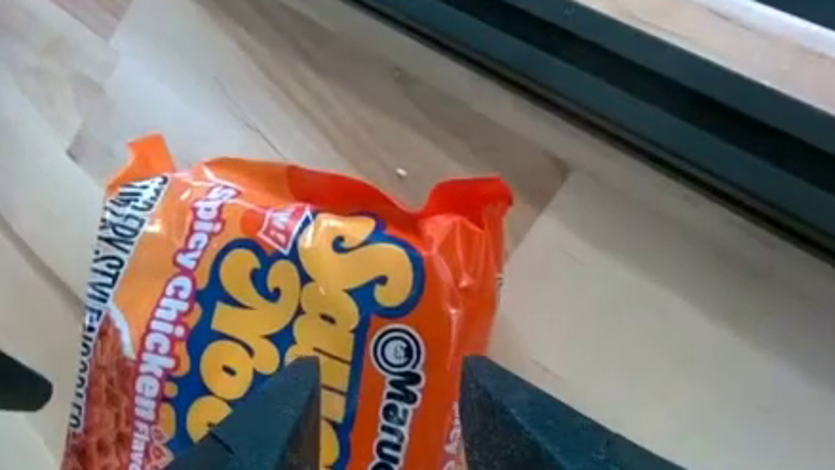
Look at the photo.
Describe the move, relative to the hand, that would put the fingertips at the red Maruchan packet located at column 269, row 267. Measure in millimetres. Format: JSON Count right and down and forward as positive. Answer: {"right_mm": -28, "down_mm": -8, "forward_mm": 43}
